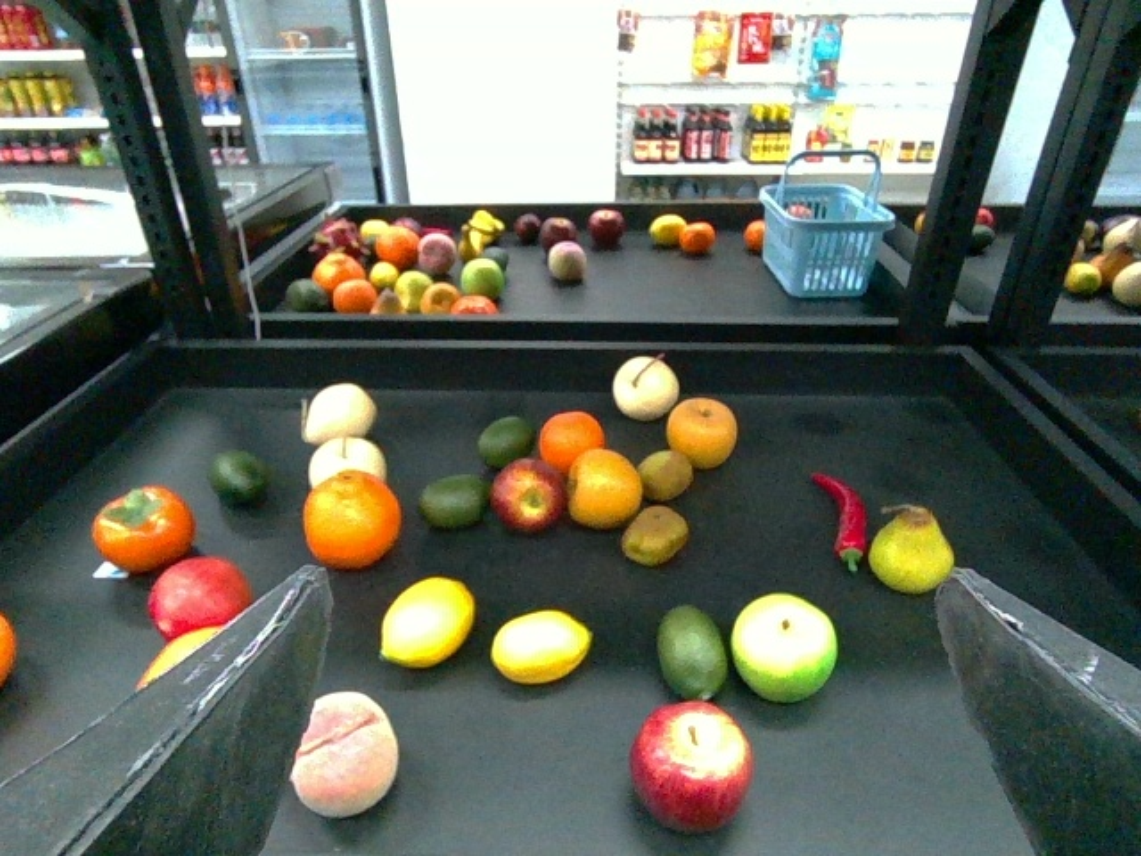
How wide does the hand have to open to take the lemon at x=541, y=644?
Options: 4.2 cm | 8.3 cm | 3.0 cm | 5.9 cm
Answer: 5.9 cm
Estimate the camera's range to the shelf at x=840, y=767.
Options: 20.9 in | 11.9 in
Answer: 20.9 in
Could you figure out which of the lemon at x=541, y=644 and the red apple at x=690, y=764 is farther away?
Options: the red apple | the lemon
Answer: the lemon
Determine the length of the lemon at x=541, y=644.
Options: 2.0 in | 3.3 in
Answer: 3.3 in
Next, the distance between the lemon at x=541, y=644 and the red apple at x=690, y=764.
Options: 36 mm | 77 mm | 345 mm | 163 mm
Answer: 163 mm
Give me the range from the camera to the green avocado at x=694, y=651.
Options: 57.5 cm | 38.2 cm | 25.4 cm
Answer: 57.5 cm
